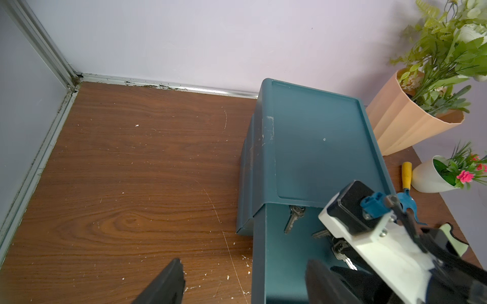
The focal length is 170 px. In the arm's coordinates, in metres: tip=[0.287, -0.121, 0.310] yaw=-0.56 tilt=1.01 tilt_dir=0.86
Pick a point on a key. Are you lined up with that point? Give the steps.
Key: pixel (296, 210)
Going straight down, the gripper lands at: (211, 268)
Gap right in the image ≈ 0.088 m
Gap up in the image ≈ 0.056 m
Image right, in the arm's axes = (cos(yaw), sin(yaw)) = (cos(-0.56), sin(-0.56)) = (0.847, -0.531)
Image up, in the arm's axes = (-sin(yaw), cos(yaw)) = (0.531, 0.847)
Move = gap right × image right + gap up × image up = 0.088 × (0.847, -0.531) + 0.056 × (0.531, 0.847) = (0.104, 0.001) m
New position = tip + move = (0.287, -0.121) + (0.104, 0.001) = (0.391, -0.120) m
Length of the move = √(0.104² + 0.001²) = 0.104 m
Lined up (within 0.02 m)? 0.104 ≥ 0.02, so no
